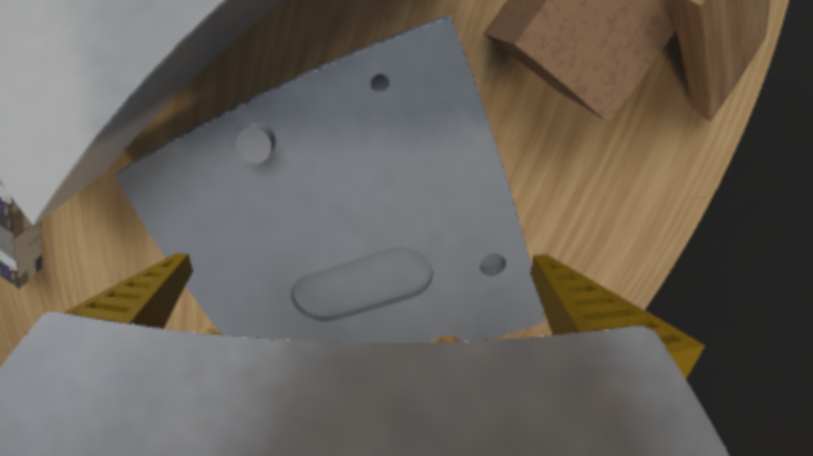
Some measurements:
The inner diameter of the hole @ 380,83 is 0.7 cm.
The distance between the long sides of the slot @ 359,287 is 2.9 cm.
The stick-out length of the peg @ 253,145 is 0.7 cm.
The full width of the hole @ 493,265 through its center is 1.2 cm.
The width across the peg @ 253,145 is 1.4 cm.
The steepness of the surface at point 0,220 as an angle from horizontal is 1°.
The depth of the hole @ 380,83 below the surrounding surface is 0.5 cm.
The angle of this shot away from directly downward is 30°.
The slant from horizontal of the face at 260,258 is 0°.
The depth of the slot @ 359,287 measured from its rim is 0.4 cm.
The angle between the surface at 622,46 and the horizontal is 0°.
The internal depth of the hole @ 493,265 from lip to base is 0.6 cm.
